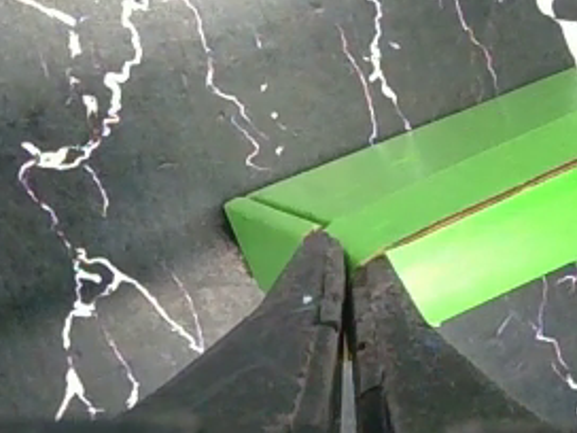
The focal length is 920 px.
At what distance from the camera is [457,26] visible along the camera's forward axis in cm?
24.3

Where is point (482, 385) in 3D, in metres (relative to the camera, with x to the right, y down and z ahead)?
(0.019, 0.016, 0.088)

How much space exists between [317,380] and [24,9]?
0.514 feet

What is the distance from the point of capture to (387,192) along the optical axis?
0.594 feet

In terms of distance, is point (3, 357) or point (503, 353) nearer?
point (3, 357)

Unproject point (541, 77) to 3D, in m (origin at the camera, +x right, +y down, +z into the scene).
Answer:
(0.072, -0.039, 0.252)

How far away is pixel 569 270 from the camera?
0.265 m

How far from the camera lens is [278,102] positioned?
236mm

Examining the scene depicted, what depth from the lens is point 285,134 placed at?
23.8 cm

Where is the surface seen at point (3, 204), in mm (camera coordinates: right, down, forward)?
(-68, -3, 226)

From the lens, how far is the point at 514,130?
0.609 feet

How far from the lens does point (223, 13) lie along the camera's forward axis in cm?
22.9

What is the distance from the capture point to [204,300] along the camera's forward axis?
242 millimetres

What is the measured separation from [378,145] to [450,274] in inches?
3.53

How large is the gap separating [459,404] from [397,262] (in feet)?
0.225

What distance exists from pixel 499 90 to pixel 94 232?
11.4cm

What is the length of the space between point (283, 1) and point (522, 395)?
134mm

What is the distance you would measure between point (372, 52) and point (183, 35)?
49 mm

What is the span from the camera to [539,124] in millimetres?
182
